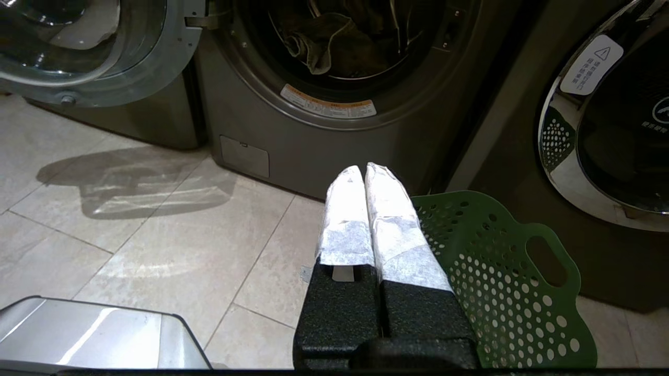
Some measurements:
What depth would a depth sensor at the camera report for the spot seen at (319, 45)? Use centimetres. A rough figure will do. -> 82
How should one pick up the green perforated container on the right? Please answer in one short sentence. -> Grip it by the handle opening in its rim and lift it steadily.
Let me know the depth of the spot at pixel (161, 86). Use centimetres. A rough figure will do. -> 77
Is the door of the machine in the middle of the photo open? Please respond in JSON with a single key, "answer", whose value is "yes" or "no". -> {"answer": "yes"}
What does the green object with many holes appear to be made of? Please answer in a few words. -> It appears to be plastic.
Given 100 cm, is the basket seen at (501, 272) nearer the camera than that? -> yep
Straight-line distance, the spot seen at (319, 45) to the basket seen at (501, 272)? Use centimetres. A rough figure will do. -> 67
